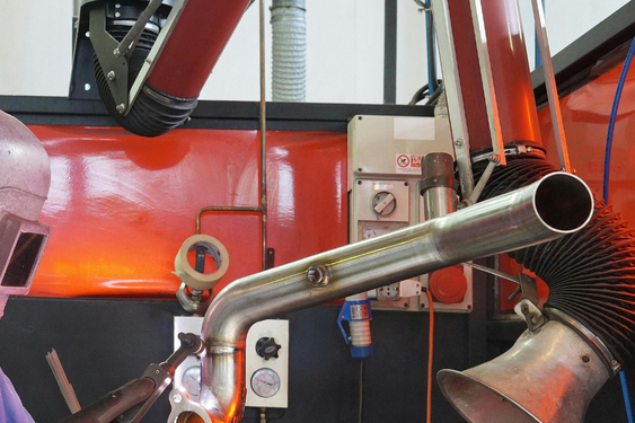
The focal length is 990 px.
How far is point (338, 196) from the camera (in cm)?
205.4
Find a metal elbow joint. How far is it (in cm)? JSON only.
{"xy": [345, 280], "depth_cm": 102.1}
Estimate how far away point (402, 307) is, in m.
1.98
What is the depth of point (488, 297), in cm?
193.8
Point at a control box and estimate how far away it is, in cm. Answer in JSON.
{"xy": [400, 201], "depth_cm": 197.5}
